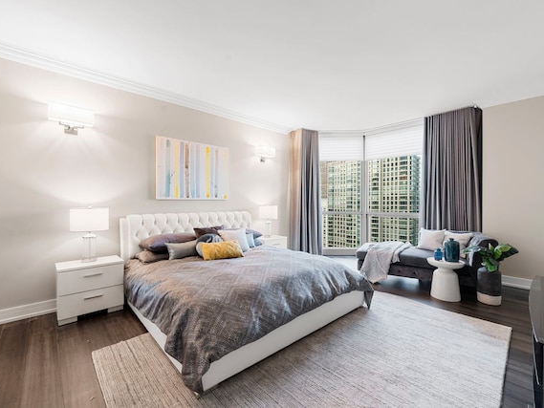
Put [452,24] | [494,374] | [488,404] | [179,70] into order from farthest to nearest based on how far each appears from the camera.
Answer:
1. [179,70]
2. [452,24]
3. [494,374]
4. [488,404]

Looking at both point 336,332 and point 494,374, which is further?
point 336,332

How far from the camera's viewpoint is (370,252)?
3816 millimetres

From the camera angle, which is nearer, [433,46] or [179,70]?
[433,46]

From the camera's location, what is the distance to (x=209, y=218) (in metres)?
3.94

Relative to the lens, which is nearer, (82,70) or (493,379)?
(493,379)

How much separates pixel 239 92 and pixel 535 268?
16.1ft

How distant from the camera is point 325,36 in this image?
7.54 ft

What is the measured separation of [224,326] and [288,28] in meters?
2.54

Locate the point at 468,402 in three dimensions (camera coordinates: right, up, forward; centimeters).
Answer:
(124, -125, 149)

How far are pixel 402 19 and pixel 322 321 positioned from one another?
2.86m

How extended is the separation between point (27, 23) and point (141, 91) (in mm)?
1227

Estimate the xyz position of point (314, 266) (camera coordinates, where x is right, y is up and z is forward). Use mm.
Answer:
(449, -663, 2563)

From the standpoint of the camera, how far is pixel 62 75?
2.85m

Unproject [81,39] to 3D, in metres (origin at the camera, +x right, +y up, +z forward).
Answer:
(-1.87, 1.62, 2.41)

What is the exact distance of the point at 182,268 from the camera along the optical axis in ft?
8.14

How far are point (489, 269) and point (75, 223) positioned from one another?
4.73 m

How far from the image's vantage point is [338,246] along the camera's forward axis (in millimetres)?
5753

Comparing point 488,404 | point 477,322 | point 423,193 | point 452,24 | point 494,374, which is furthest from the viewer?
point 423,193

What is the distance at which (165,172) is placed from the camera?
354 cm

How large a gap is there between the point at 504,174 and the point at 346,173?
276cm

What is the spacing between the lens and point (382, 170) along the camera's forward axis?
5312 millimetres

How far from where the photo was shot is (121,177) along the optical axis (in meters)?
3.24
